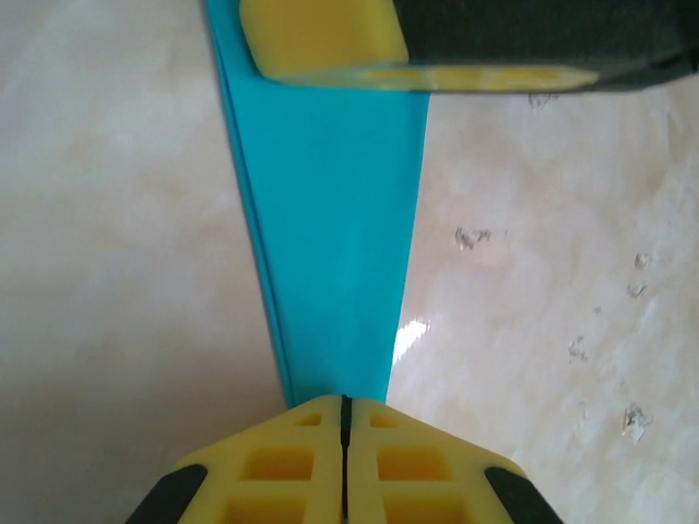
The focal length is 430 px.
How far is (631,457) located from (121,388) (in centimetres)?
16.1

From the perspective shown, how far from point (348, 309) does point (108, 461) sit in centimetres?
5.5

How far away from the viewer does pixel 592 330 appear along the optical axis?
0.455 feet

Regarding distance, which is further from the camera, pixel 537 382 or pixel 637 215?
pixel 637 215

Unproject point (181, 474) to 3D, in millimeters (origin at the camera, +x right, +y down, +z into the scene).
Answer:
(-23, 30, 61)

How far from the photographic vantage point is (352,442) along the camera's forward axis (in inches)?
2.81

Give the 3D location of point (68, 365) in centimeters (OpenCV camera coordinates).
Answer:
(-4.8, 1.7, 7.4)

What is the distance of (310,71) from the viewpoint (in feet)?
0.25

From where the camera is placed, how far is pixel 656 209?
15.8 centimetres

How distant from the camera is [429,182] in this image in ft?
0.36

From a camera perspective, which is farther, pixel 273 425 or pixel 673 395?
pixel 673 395

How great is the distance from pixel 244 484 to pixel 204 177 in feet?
0.18

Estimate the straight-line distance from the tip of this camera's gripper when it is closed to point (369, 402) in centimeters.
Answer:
1.0

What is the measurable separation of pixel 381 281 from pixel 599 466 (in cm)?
10.2

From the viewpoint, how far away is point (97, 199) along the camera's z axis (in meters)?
0.08

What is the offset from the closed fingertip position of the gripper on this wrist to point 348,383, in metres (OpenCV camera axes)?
(0.001, -0.007, 0.004)

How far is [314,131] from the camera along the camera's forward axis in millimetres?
95

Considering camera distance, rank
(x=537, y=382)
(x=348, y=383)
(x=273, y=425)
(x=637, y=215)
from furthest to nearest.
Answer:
1. (x=637, y=215)
2. (x=537, y=382)
3. (x=348, y=383)
4. (x=273, y=425)

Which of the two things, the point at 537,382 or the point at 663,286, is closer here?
the point at 537,382

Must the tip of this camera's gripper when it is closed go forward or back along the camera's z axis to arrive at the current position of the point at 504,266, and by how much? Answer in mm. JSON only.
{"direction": "forward", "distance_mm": 28}

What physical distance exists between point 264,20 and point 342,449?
78mm

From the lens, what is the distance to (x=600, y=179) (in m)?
0.14

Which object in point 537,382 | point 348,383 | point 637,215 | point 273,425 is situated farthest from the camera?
point 637,215

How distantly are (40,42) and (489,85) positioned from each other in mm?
83

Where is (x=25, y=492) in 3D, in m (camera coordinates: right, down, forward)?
(-0.053, 0.038, 0.071)

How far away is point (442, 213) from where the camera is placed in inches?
4.42

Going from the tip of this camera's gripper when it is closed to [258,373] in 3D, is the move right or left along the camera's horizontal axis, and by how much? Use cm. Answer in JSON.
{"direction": "left", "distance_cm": 1.8}
